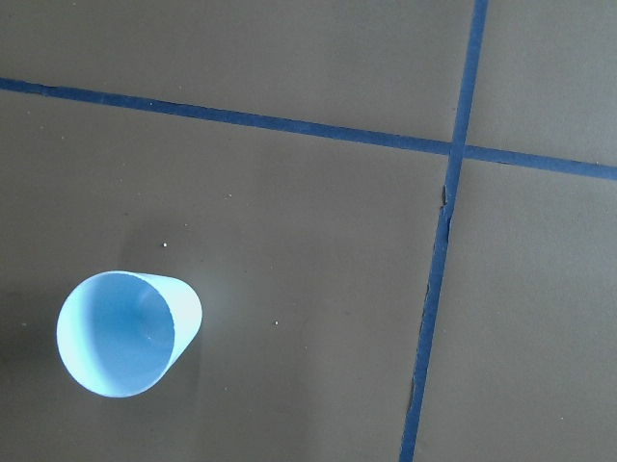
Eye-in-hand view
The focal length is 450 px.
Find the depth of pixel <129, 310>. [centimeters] It's roughly 34.6 centimeters from the lens.
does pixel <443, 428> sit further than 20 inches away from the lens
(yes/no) No.
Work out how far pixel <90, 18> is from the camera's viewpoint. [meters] Roughly 0.364 meters from the viewpoint.
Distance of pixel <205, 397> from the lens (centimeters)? I'd say 35.2 centimeters.
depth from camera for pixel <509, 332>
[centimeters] 33.7 centimeters or so.
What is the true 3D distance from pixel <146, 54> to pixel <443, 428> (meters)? Roughly 0.376 meters.
